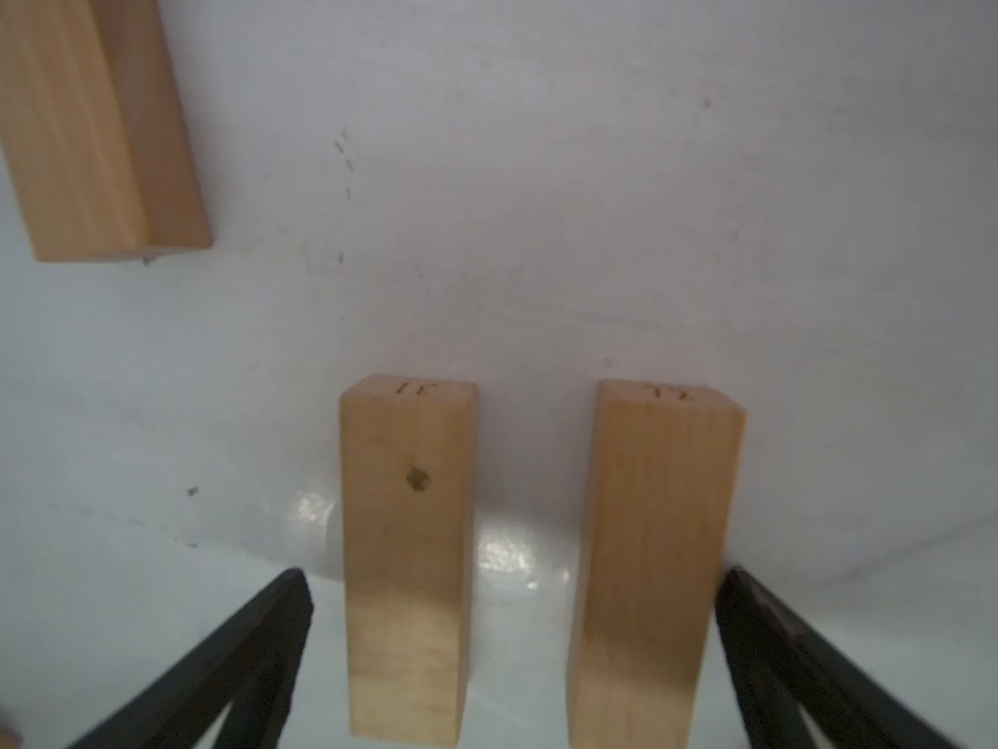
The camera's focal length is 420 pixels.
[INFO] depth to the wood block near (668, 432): 8 cm.
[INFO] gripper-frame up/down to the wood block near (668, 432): 4 cm up.
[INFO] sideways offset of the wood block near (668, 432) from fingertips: 3 cm right.
